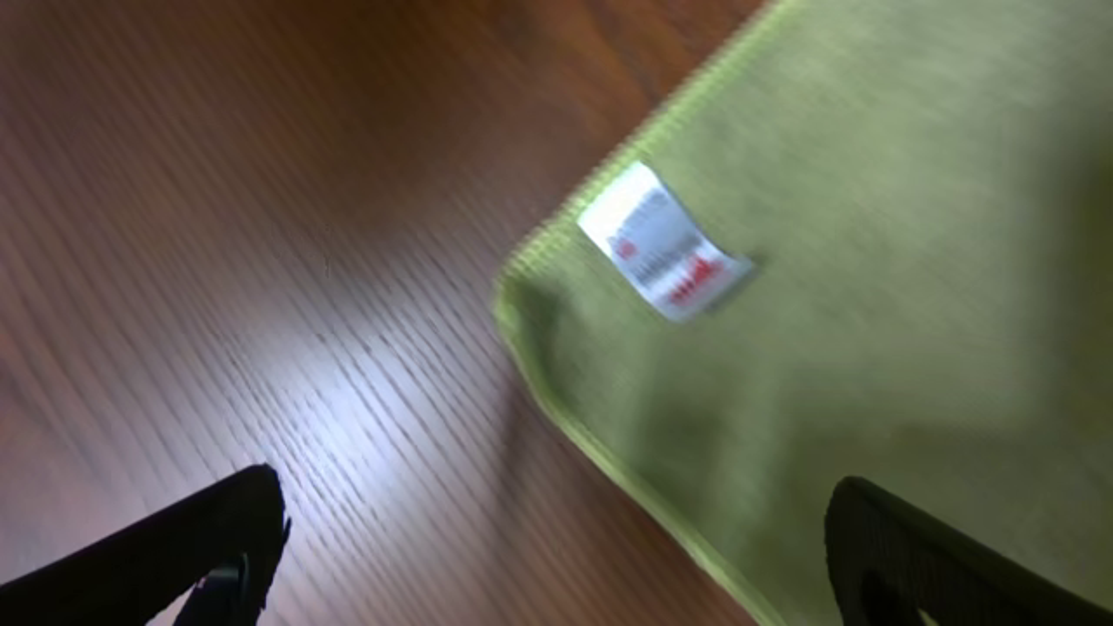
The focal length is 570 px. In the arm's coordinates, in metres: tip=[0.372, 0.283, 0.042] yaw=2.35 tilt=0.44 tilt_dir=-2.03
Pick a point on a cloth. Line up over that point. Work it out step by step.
Cloth: pixel (879, 148)
Where the gripper would land: (581, 443)
Error right in the image ≈ 0.069 m
Error up in the image ≈ 0.071 m
Image right, in the arm's axes = (cos(yaw), sin(yaw)) = (cos(2.35), sin(2.35)) = (-0.703, 0.711)
Image up, in the arm's axes = (-sin(yaw), cos(yaw)) = (-0.711, -0.703)
Move = error right · image right + error up · image up = 0.069 · (-0.703, 0.711) + 0.071 · (-0.711, -0.703) = (-0.099, -0.001) m
Target = tip + move = (0.372, 0.283) + (-0.099, -0.001) = (0.273, 0.282) m
Distance to move = √((-0.099)² + (-0.001)²) = 0.099 m
Lined up before moving (within 0.02 m)? 0.099 ≥ 0.02, so no
